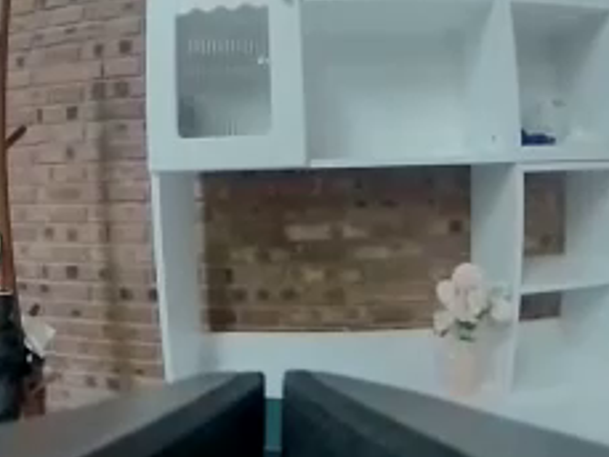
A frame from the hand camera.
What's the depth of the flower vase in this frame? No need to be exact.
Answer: Estimated at 766 millimeters.
